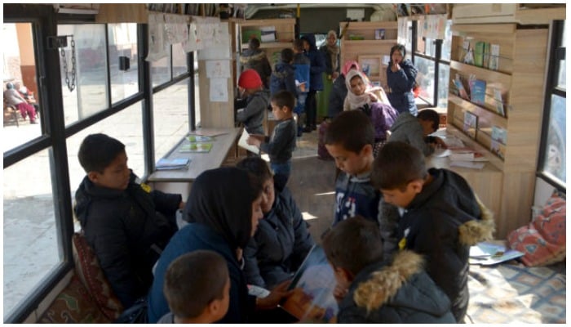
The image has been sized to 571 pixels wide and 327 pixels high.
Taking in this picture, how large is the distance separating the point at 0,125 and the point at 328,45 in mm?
8215

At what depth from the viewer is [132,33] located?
4.10 metres

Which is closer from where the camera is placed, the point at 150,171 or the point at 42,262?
the point at 42,262

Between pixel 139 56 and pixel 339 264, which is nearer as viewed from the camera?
pixel 339 264

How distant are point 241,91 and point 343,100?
1241 mm

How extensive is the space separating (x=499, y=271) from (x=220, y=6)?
3912mm

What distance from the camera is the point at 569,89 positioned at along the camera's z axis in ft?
6.11

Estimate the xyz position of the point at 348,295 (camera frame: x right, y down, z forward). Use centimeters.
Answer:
(18, 37, 161)

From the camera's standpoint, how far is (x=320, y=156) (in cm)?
754

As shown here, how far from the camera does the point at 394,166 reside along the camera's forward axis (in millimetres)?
1901

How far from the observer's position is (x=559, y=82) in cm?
406

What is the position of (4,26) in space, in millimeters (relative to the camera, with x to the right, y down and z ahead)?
(-1111, -540, 2234)

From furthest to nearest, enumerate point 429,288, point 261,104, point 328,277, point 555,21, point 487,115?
point 261,104 → point 487,115 → point 555,21 → point 328,277 → point 429,288

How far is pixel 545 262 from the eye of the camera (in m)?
3.67

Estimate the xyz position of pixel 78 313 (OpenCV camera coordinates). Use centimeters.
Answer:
(-93, 68, 255)

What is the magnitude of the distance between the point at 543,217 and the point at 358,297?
2835 millimetres

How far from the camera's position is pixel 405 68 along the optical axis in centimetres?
720

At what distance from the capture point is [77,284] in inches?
105

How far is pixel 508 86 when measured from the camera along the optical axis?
4340mm

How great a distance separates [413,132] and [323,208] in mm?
1649

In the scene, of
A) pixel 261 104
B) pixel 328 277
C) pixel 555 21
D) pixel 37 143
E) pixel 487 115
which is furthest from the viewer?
pixel 261 104

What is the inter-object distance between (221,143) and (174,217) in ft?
7.85

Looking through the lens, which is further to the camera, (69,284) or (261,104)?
(261,104)
